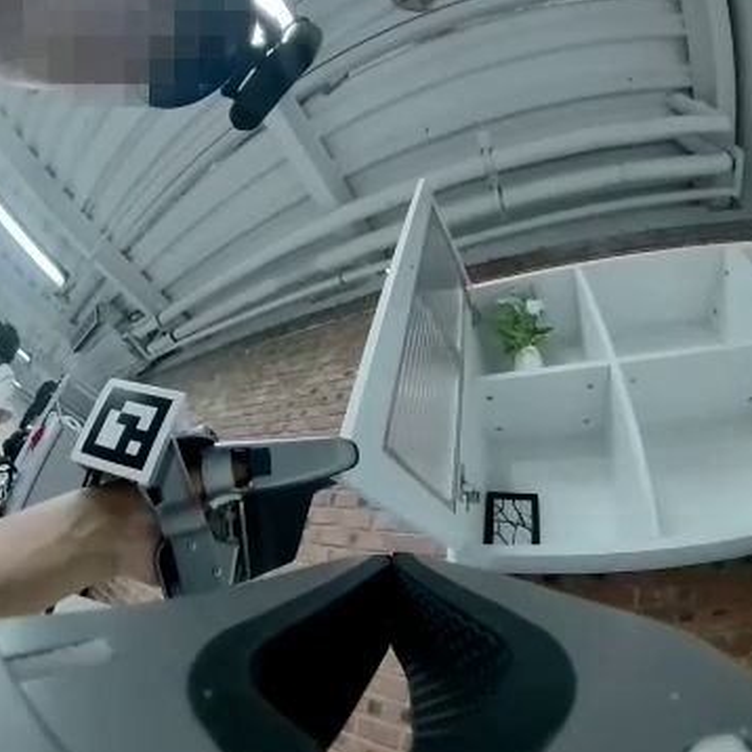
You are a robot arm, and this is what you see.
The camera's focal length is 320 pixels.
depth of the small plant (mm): 753
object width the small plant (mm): 126
